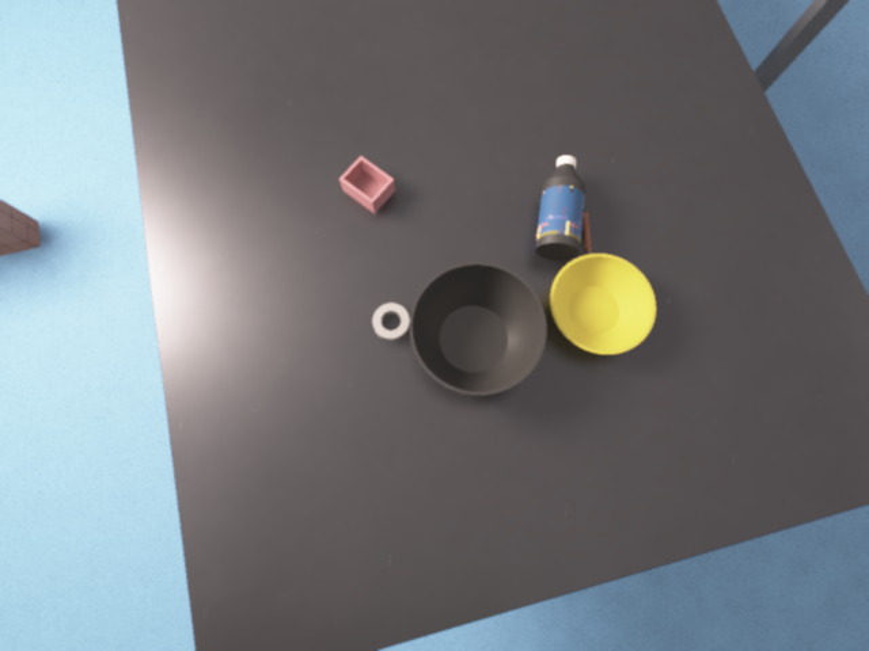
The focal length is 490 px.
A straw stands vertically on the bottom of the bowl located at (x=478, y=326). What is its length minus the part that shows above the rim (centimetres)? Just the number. 7.7
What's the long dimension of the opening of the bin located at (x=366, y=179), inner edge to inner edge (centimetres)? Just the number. 6.1
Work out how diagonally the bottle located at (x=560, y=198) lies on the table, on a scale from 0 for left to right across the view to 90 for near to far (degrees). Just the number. 81
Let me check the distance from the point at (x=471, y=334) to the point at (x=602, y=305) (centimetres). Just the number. 21.2
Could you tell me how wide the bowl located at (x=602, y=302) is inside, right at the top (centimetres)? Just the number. 14.9
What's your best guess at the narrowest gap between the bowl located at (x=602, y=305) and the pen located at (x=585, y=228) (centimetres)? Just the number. 2.8
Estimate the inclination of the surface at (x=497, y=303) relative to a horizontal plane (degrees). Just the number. 47
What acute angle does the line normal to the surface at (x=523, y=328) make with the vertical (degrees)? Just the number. 54
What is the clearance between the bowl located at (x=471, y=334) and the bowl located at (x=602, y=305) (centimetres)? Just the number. 2.7
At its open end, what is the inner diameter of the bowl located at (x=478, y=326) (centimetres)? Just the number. 18.5
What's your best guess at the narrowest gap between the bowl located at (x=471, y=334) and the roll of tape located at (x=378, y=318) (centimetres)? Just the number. 2.3
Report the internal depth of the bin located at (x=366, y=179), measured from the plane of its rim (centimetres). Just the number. 3.2
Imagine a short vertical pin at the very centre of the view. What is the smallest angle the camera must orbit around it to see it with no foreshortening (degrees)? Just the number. 75
